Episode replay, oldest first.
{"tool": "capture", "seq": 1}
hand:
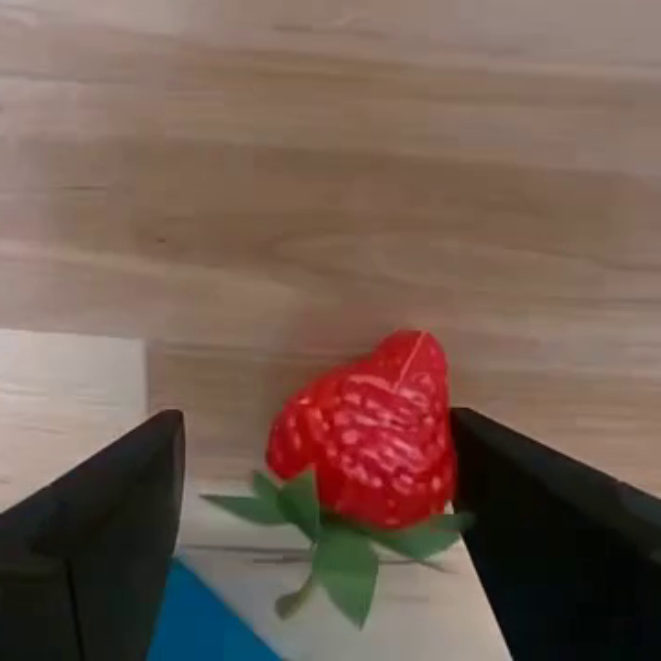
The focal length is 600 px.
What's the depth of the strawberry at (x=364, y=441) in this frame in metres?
0.095 metres
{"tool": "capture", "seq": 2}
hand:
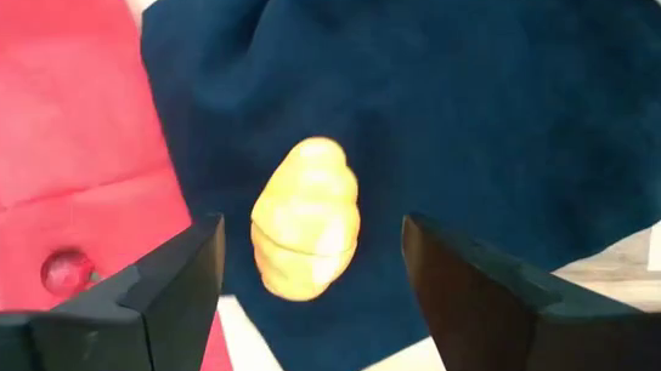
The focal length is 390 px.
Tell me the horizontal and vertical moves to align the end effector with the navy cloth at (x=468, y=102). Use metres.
0.074 metres to the right, 0.019 metres up
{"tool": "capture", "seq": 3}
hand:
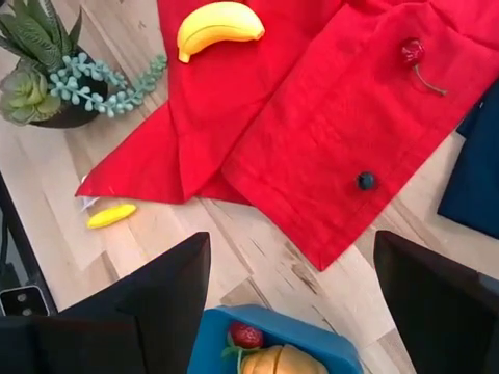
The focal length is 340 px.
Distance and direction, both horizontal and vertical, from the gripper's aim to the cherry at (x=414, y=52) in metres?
0.109 metres to the right, 0.063 metres up
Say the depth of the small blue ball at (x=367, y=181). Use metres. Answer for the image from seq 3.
0.271 metres
